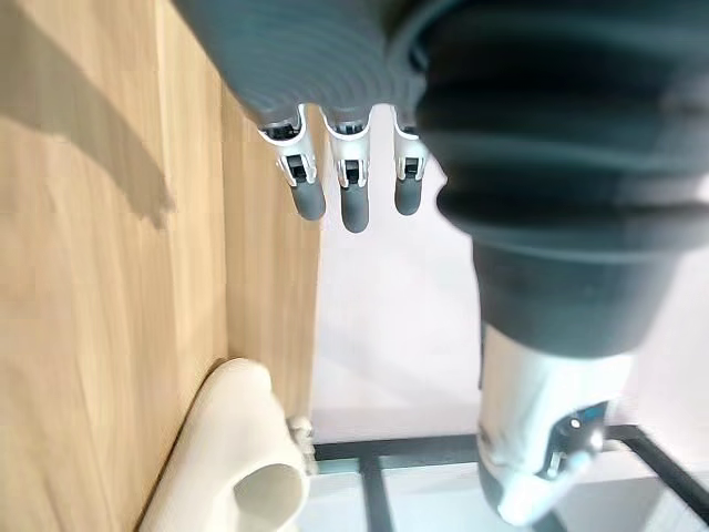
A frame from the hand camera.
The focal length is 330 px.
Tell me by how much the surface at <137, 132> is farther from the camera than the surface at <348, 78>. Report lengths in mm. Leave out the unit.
60
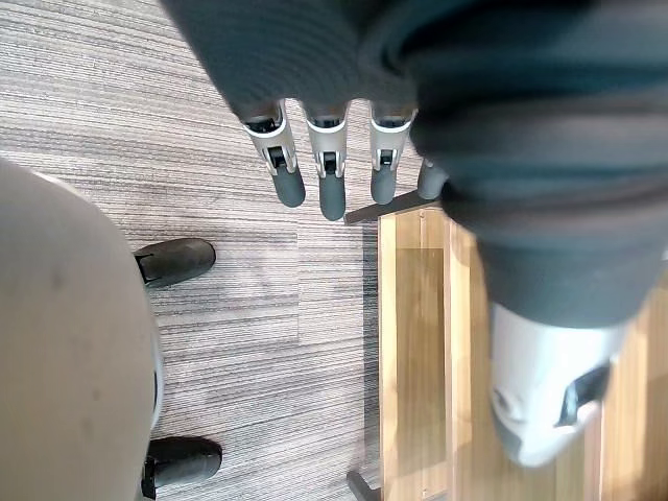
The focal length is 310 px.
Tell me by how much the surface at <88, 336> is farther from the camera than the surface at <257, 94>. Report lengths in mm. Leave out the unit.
49
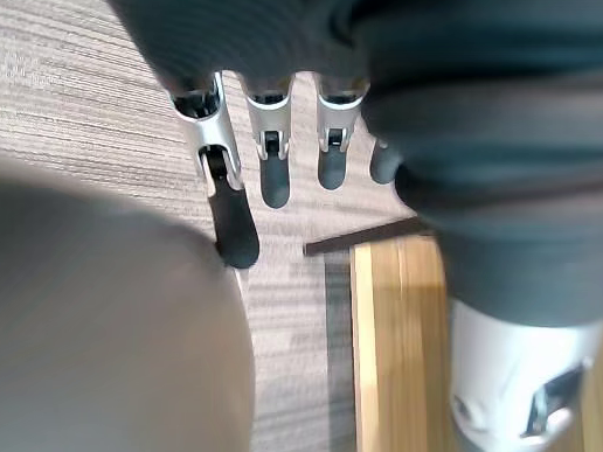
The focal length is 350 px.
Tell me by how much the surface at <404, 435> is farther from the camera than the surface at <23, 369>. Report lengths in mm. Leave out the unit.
390
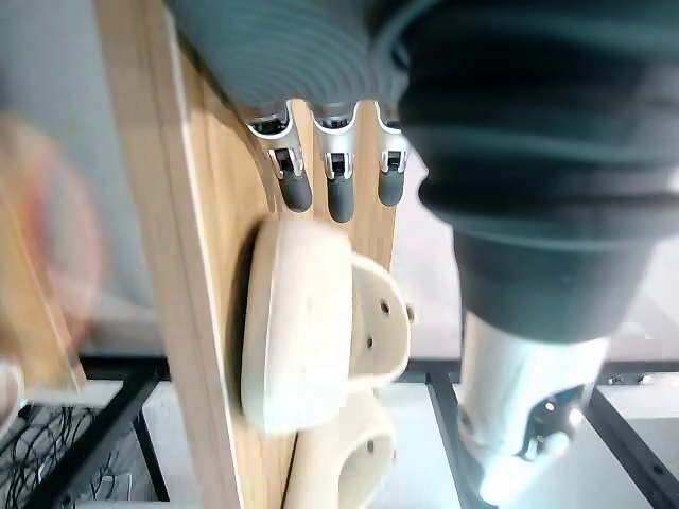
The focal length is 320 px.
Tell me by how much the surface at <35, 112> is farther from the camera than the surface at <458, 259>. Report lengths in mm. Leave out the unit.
194
